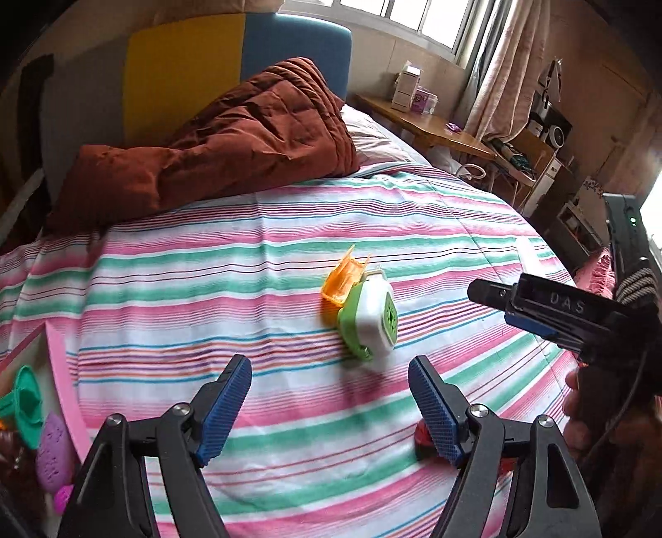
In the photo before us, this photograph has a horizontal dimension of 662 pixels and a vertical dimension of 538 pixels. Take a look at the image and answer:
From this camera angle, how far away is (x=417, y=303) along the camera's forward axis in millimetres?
258

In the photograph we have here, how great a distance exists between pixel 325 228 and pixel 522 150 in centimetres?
187.3

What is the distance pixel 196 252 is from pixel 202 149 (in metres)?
0.136

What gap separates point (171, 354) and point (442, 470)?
0.238m

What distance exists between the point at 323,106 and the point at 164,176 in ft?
0.931

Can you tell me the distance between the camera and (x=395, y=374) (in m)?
0.204

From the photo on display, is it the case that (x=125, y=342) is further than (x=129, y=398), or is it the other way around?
(x=125, y=342)

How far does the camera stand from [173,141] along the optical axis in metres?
0.346

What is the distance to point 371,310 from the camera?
180 millimetres

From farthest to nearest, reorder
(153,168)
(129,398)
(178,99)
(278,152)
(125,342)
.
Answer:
(178,99) → (278,152) → (153,168) → (125,342) → (129,398)

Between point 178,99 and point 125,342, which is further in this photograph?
point 178,99

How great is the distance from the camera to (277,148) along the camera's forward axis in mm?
307

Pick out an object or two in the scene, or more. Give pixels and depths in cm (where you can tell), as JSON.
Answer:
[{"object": "orange clip", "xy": [342, 279], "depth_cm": 23.7}, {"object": "bed", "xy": [290, 257], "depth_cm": 25.8}, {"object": "pink-rimmed tray", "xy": [66, 389]}]

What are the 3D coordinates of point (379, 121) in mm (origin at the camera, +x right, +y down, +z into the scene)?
(202, -679, 850)

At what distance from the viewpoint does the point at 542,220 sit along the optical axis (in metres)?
1.618

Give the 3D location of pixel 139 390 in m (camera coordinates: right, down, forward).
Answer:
(-0.144, 0.076, 0.143)

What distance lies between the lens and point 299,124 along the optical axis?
33.6 centimetres

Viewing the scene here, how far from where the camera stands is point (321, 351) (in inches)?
8.04
